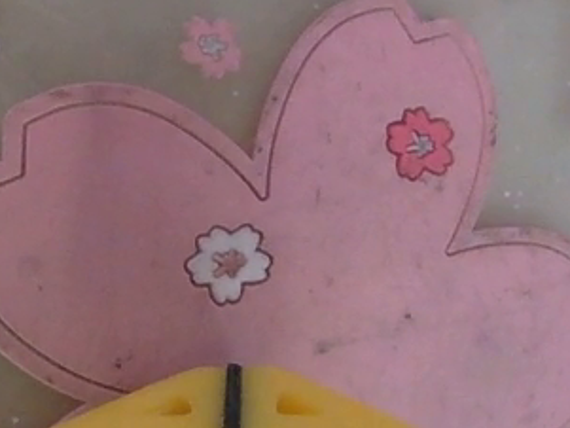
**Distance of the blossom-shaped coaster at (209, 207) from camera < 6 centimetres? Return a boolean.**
False

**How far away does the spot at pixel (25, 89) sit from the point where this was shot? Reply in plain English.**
It's 8.4 centimetres away.

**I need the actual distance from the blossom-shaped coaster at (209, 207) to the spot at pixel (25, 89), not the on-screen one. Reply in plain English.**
2.7 centimetres

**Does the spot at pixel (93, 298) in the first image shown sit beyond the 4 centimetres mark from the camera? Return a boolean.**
True

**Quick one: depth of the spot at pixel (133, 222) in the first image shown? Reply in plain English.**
9.3 centimetres from the camera.

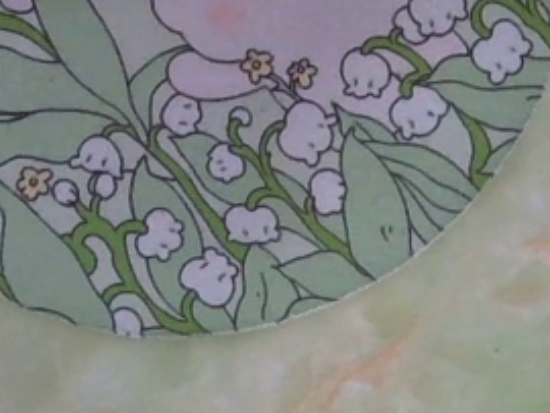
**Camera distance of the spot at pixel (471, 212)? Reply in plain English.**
Estimated at 18.6 centimetres.

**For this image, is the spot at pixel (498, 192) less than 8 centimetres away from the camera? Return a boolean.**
False

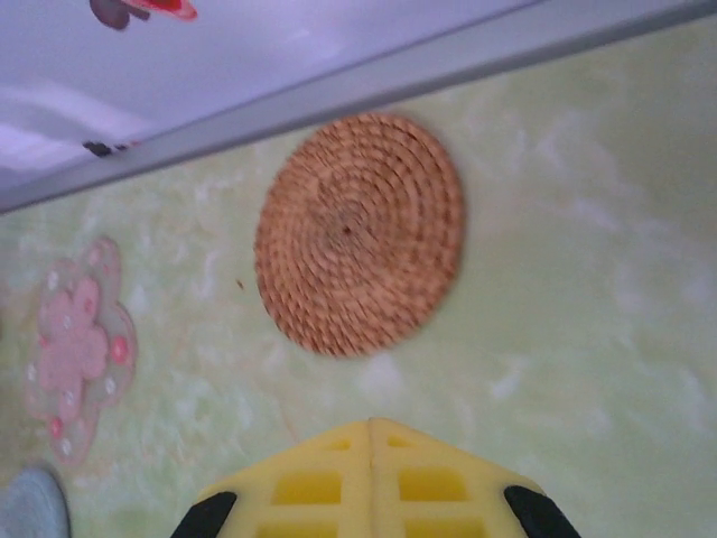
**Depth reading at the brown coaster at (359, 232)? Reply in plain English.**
Its depth is about 18.7 centimetres.

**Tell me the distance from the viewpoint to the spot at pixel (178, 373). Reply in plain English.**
I'd say 24.6 centimetres.

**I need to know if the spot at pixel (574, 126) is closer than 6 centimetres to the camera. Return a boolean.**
False

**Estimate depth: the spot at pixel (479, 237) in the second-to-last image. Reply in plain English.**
It's 18.7 centimetres away.

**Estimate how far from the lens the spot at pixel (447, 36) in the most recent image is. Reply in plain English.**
Its depth is about 18.8 centimetres.

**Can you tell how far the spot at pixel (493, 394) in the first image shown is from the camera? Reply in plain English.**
12.0 centimetres, roughly.

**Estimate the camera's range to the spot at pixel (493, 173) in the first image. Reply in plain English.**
About 11.4 centimetres.

